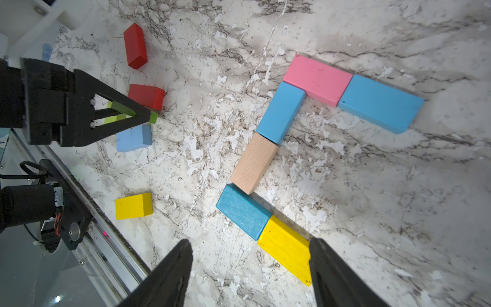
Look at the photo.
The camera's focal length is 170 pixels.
Tip to tip, the tan wooden block at (261, 149) measures about 5.9 centimetres.
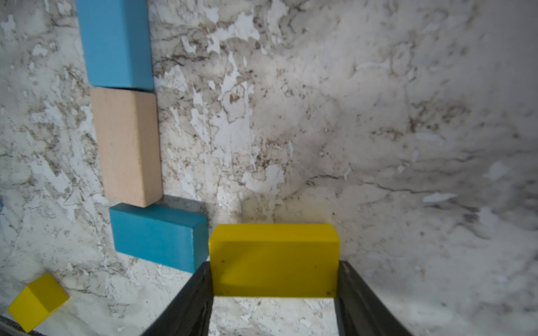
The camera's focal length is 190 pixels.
Tip to tip, the tan block at (124, 110) measures about 5.9 centimetres.
